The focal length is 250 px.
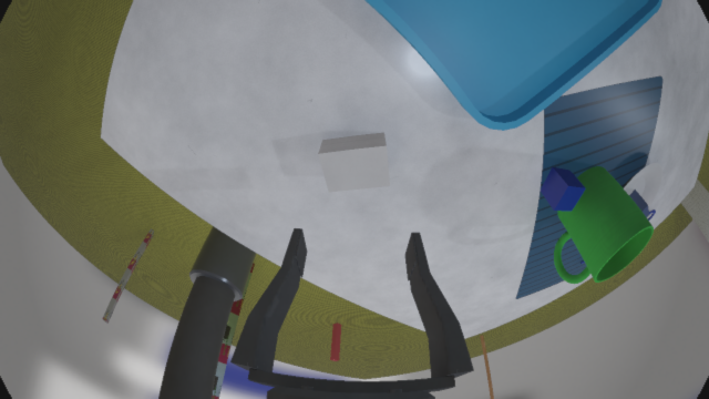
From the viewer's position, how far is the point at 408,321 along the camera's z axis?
0.406 meters

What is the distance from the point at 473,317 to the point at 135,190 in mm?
1767

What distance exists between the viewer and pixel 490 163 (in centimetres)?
18.5

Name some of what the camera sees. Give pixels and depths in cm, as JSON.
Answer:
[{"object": "mug", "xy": [603, 228], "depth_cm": 14.2}, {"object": "block", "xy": [562, 190], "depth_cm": 16.6}]

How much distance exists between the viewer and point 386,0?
0.110m

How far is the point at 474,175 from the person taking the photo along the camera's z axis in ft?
0.636

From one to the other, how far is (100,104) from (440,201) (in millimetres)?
1586

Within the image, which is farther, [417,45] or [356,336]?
[356,336]

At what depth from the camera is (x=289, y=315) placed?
2.052m

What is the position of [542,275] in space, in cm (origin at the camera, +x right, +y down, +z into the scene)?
(31.0, 12.5, 31.0)

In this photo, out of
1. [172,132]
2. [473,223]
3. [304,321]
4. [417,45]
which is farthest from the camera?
[304,321]

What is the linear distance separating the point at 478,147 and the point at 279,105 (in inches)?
6.07

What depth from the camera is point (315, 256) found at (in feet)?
0.901

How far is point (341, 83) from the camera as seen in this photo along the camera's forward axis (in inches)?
5.91

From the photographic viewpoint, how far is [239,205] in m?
0.226

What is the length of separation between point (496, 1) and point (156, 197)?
5.403 feet

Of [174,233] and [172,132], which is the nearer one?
[172,132]

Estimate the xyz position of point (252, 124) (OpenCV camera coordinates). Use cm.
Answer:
(-7.8, -5.7, 17.0)
